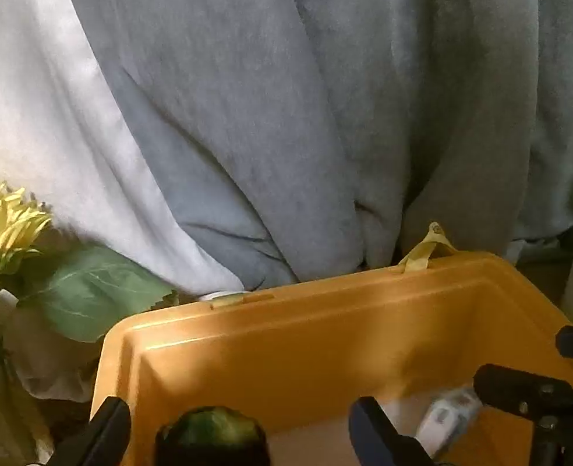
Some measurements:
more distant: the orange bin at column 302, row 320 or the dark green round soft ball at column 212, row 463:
The orange bin.
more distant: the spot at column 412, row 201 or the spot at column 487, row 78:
The spot at column 412, row 201.
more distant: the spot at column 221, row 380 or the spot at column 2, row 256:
The spot at column 221, row 380.
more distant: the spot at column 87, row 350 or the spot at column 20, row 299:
The spot at column 87, row 350.
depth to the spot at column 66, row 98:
220 millimeters.
